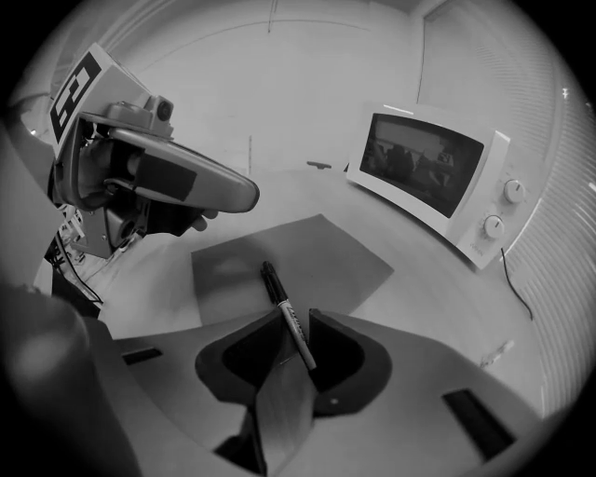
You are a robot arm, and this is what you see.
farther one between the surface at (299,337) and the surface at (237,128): surface at (237,128)
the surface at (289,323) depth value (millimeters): 106
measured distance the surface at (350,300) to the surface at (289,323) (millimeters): 64
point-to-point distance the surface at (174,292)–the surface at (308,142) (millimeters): 1534
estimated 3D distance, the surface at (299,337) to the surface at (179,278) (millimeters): 141
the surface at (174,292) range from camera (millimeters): 114
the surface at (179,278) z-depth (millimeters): 127
